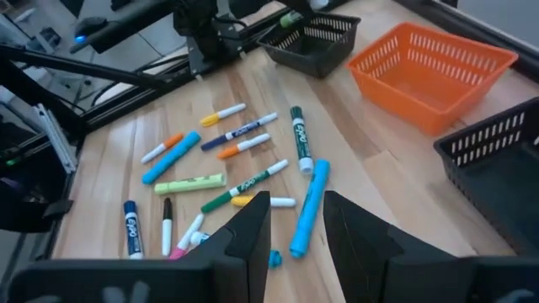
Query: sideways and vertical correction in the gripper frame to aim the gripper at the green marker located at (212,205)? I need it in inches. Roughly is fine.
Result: 4 in left and 6 in down.
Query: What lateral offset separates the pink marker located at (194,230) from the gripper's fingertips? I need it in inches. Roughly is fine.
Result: 4 in left.
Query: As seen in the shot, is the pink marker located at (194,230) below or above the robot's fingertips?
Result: Below.
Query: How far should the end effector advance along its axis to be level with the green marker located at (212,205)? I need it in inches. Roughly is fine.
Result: 9 in.
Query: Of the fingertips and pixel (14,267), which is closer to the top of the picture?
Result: The fingertips.
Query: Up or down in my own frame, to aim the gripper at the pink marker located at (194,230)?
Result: Down.
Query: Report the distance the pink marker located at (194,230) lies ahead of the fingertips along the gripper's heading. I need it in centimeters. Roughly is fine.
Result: 21 cm.
